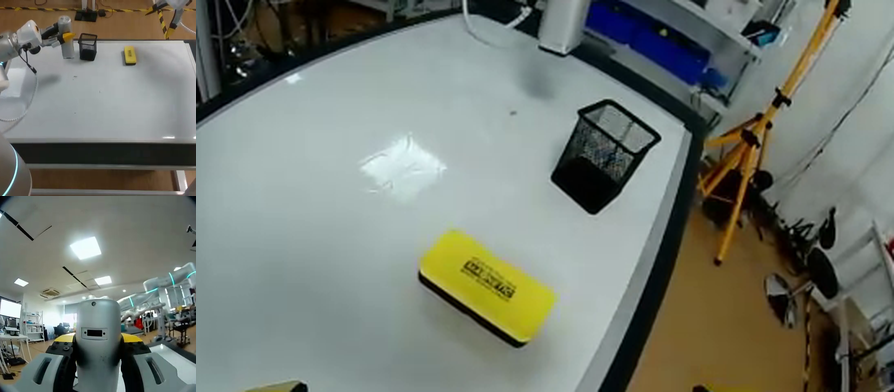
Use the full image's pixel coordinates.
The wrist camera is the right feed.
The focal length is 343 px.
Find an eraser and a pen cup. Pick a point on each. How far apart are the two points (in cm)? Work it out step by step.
Eraser: at (486, 286), depth ≈ 26.7 cm
Pen cup: at (605, 155), depth ≈ 33.0 cm
Offset in the image plane ≈ 17.0 cm
Depth offset = 33.0 − 26.7 = 6.3 cm
Total distance = √(offset in the image plane² + depth offset²) = √(17.0² + 6.3²) = 18.1 cm
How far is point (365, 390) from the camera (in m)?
0.221
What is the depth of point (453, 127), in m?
0.415
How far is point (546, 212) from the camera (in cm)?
36.6
